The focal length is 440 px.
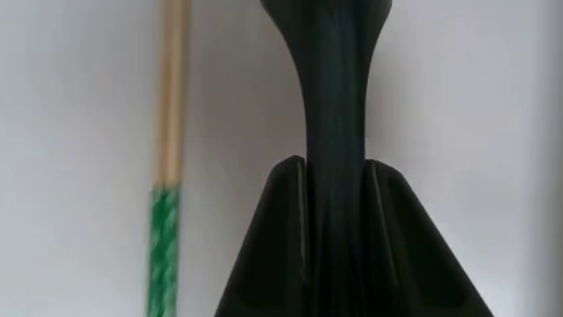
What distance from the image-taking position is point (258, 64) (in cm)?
24.3

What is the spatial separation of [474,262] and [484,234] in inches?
0.67

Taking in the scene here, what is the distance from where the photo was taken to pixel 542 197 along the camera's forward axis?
0.777 ft

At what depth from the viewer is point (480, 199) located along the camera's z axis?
0.786ft

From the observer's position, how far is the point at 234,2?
0.239 m

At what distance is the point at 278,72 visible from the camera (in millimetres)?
243

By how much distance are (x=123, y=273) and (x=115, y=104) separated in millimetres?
94

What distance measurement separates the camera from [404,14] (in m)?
0.239

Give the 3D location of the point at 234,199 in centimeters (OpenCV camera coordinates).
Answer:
(-2.6, 2.3, 24.5)

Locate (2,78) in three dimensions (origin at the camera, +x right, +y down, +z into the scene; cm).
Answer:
(-14.8, -4.2, 24.0)

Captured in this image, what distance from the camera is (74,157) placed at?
0.245m

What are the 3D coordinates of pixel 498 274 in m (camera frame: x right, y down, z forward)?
(0.123, 0.066, 0.238)

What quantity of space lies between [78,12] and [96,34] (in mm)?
14

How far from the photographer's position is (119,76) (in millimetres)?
246

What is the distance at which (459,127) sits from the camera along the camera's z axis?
24.0 centimetres

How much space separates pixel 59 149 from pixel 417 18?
0.681ft

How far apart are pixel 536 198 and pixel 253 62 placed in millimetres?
176

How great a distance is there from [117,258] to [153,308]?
35 millimetres
